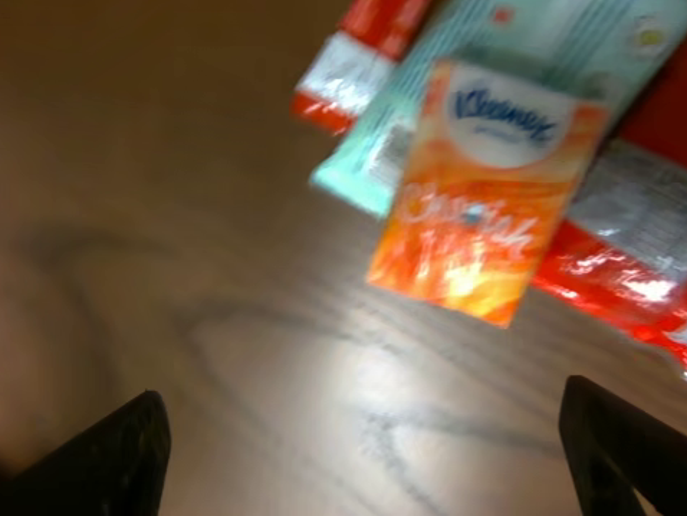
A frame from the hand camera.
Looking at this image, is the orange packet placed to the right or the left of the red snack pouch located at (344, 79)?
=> right
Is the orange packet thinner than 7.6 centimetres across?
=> yes
